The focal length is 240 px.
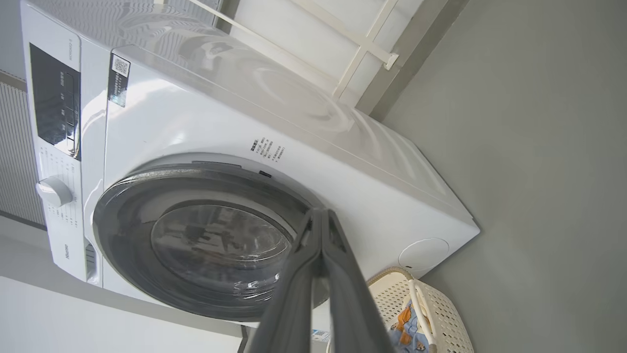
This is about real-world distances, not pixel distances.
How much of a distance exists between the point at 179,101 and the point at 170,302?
1.538 ft

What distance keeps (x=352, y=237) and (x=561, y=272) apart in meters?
0.31

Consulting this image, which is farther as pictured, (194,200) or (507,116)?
(507,116)

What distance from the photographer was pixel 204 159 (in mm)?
341

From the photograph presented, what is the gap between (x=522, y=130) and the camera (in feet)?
1.54

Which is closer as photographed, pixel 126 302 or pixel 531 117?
pixel 531 117

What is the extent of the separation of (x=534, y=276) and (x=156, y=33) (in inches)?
27.57

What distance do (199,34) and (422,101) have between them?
2.340ft

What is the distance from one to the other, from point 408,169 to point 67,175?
60.7 centimetres

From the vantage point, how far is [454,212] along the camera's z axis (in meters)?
0.44

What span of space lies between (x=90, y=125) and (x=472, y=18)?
1.02 meters

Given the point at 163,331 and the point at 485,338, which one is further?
the point at 163,331

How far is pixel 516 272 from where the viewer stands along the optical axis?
389 millimetres

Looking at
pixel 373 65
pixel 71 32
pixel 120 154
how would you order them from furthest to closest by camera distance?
pixel 373 65
pixel 120 154
pixel 71 32

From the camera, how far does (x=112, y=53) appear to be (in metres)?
0.28

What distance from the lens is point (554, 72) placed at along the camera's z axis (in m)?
0.45

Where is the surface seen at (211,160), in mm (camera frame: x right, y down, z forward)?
(-142, -22, 341)

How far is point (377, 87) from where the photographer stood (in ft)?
3.44

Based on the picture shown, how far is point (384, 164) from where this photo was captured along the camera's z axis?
432 mm

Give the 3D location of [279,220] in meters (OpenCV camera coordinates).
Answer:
(-0.053, 0.071, 0.391)

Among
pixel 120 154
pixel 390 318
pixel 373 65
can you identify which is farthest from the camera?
pixel 373 65

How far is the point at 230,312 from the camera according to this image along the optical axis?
1.850ft

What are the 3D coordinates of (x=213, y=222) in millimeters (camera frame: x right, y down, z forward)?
(-195, 91, 475)
